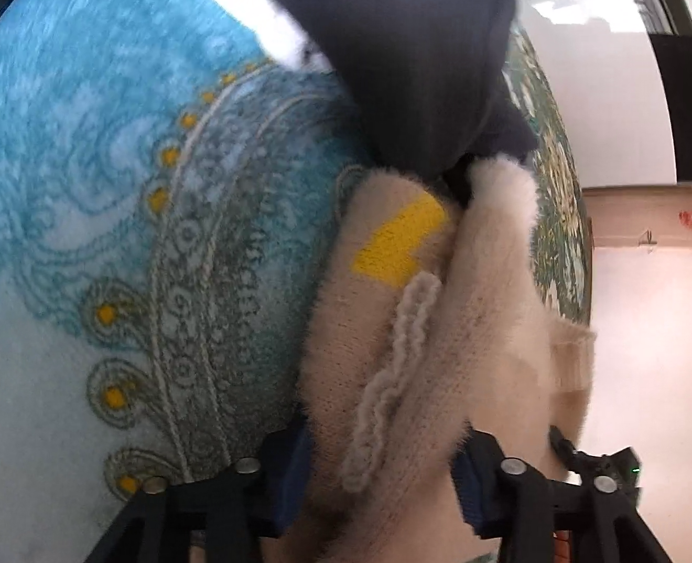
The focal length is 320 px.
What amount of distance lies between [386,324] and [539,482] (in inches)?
2.90

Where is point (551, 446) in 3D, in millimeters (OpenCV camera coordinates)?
(205, 161, 241)

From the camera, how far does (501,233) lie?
0.122 metres

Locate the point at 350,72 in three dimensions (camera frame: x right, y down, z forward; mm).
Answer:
(0, -84, 109)

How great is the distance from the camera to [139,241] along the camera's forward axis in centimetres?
8.8

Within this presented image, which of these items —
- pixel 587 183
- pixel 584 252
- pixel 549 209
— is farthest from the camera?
pixel 587 183

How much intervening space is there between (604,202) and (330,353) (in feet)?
10.338

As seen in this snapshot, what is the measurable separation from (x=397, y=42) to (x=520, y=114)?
0.114 m

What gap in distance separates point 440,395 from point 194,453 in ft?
0.287

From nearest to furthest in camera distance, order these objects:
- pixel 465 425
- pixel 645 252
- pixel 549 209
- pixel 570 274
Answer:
pixel 465 425, pixel 549 209, pixel 570 274, pixel 645 252

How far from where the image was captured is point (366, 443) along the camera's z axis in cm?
9.9

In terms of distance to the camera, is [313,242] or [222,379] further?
[313,242]

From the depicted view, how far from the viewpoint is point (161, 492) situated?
59 millimetres

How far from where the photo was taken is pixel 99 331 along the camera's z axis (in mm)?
76

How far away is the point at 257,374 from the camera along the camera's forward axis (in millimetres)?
115

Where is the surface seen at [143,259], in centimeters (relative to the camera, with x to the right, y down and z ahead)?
(-6.5, -0.9, 8.9)

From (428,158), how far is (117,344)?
155 mm

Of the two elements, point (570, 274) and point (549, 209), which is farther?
point (570, 274)

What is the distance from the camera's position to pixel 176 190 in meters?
0.098

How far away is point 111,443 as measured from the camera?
0.072 m

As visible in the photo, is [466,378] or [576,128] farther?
[576,128]

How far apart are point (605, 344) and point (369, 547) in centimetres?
233.9

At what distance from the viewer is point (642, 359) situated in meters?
1.367
